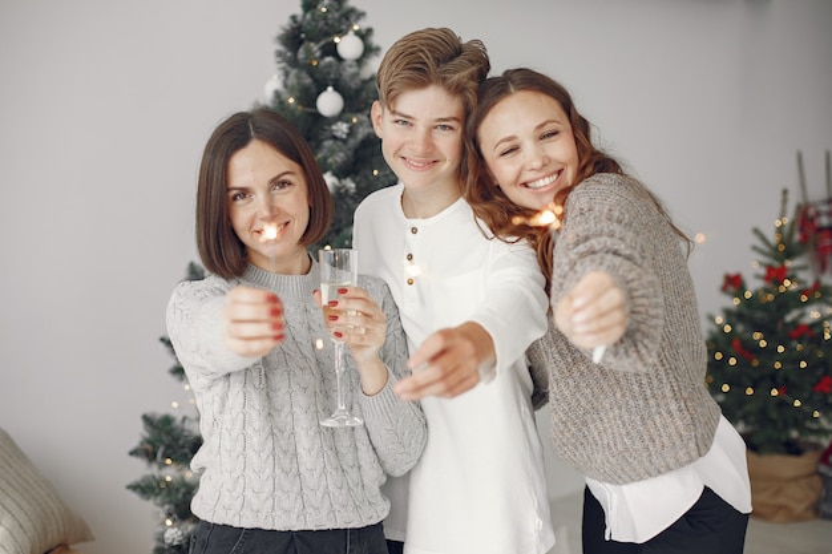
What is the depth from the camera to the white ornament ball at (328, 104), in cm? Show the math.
Edge pixels: (340, 93), (319, 114)
Actual size parallel to the image plane ≈ 8.5 cm
Size in the image = √((340 − 319)² + (114 − 93)²) = 30 px
Focal length ≈ 830 px
Depth = focal length × actual size / size in the image = 830 × 8.5 / 30 = 235.2 cm
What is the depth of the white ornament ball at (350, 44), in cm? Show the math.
Edge pixels: (350, 31), (350, 60)
Actual size parallel to the image plane ≈ 8.7 cm
Size in the image = 60 − 31 = 29 px
Depth = focal length × actual size / size in the image = 830 × 8.7 / 29 = 249.0 cm
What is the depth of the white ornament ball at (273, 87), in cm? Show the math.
Edge pixels: (280, 76), (263, 97)
Actual size parallel to the image plane ≈ 8.3 cm
Size in the image = √((280 − 263)² + (97 − 76)²) = 27 px
Depth = focal length × actual size / size in the image = 830 × 8.3 / 27 = 255.1 cm
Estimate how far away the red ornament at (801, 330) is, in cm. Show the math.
Edge pixels: (789, 335), (812, 329)
Actual size parallel to the image plane ≈ 11.9 cm
Size in the image = √((812 − 789)² + (335 − 329)²) = 24 px
Depth = focal length × actual size / size in the image = 830 × 11.9 / 24 = 411.5 cm
